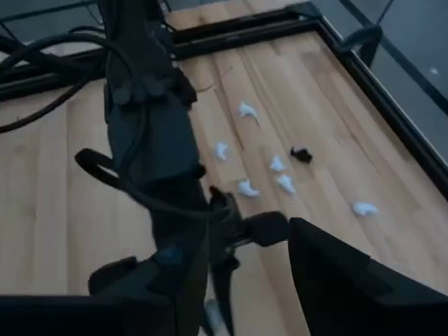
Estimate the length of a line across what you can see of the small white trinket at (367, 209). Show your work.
True span ≈ 3.3 cm
Opposite edges: (353, 209), (377, 209)
Apparent span = 377 - 353 = 24 px
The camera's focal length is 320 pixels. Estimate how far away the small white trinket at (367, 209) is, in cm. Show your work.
Depth = focal length · true span / apparent span = 320 · 3.3 / 24 = 44.0 cm
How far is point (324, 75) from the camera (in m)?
0.59
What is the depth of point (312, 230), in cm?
9.4
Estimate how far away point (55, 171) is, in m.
0.50
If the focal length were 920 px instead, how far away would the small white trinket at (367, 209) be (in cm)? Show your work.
Depth = focal length · true span / apparent span = 920 · 3.3 / 24 = 126.5 cm
